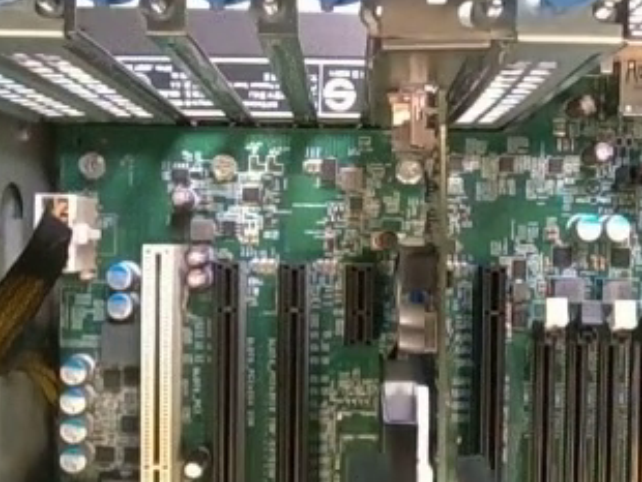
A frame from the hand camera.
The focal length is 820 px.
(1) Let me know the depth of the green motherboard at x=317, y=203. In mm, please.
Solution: 261mm
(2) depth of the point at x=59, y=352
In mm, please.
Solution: 266mm
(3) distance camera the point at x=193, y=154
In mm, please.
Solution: 262mm
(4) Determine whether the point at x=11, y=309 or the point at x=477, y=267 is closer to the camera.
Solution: the point at x=11, y=309
